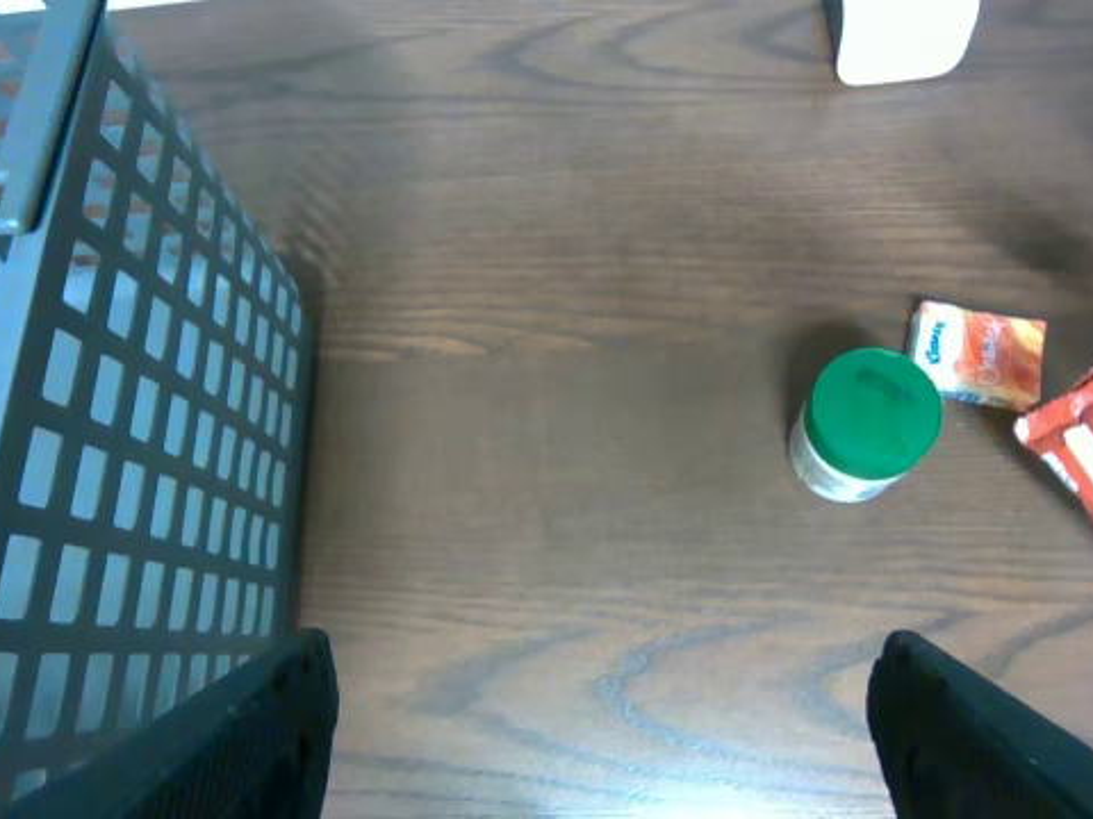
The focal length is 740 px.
In order to be centred horizontally, the green-lidded jar would have to be shifted to the left.
the location of the orange packet at pixel x=973, y=349 relative to the green-lidded jar at pixel x=868, y=428, in camera left/right, up/down, forward/back: 9 centimetres right, 5 centimetres up and 7 centimetres forward
